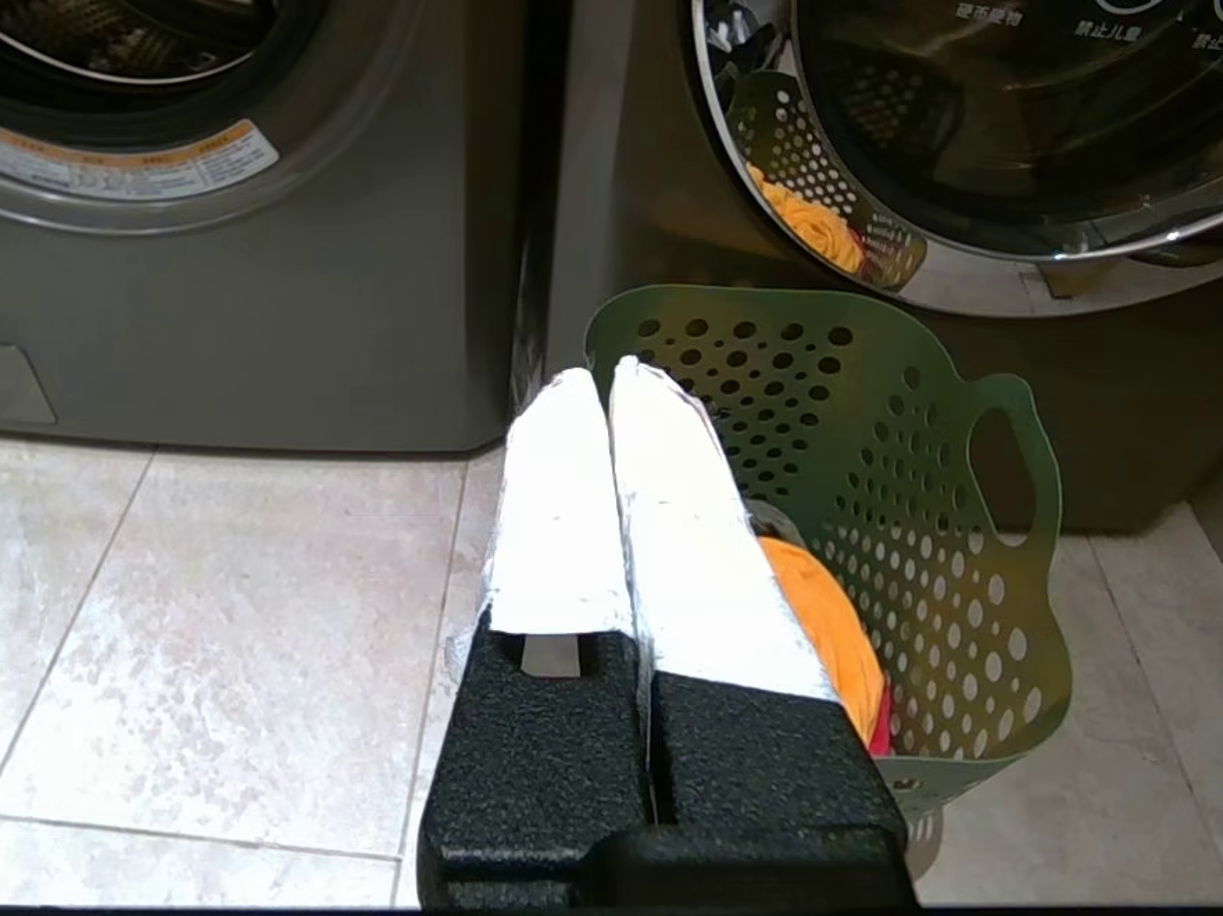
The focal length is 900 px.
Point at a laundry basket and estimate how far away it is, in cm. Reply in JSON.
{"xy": [833, 390], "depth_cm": 77.0}
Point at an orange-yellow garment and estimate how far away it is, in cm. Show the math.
Pixel: (821, 603)
Edge pixels: (789, 544), (878, 712)
Size in pixels = √((878 − 789)² + (712 − 544)²) = 190 px
Actual size ≈ 14.6 cm
Distance = focal length × actual size / size in pixels = 900 × 14.6 / 190 = 69.2 cm
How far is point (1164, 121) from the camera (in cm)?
63.1
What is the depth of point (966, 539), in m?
0.626
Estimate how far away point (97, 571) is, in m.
0.858
